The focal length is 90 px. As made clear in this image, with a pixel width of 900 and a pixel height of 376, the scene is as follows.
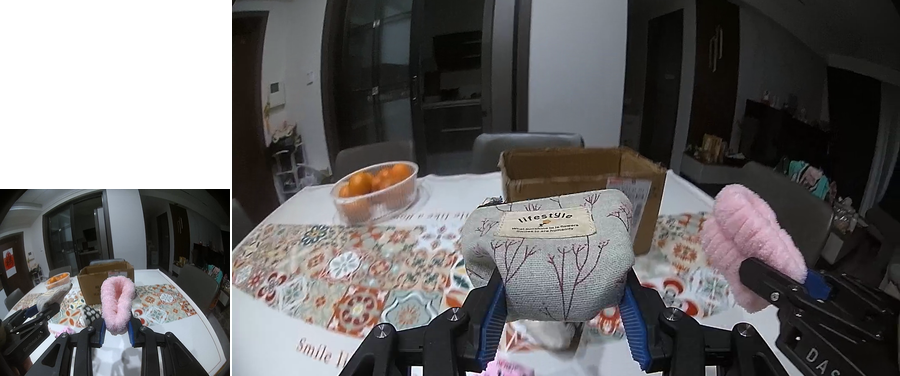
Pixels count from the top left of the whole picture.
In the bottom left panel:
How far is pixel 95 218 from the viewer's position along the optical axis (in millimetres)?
1342

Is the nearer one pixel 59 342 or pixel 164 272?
pixel 59 342

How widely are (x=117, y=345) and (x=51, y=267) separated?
222.3 cm

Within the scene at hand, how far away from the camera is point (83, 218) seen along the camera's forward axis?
2.616 metres

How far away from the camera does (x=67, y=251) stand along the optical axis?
1561 millimetres

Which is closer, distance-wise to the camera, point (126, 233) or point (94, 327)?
point (94, 327)

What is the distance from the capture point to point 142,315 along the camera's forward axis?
1.030 ft

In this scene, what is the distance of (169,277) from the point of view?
2234 millimetres

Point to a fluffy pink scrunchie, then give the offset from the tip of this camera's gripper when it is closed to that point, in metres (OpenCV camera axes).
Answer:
(117,302), offset (0.001, -0.018, -0.019)

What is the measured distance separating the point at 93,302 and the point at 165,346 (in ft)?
1.219

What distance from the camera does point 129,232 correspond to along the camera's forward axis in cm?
127.5

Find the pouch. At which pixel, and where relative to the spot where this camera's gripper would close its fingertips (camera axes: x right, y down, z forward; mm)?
(53, 295), offset (-107, -24, -8)

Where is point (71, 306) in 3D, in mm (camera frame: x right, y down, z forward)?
(-229, 92, 408)

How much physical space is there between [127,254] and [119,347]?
57.97 inches

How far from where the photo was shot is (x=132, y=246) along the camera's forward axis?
54.68 inches

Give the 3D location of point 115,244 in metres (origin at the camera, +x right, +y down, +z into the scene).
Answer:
(-0.024, -0.741, 1.393)

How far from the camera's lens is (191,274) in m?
0.410

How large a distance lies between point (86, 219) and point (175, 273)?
3825 millimetres

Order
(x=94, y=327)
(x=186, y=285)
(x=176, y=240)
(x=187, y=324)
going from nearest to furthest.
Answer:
(x=94, y=327)
(x=187, y=324)
(x=186, y=285)
(x=176, y=240)
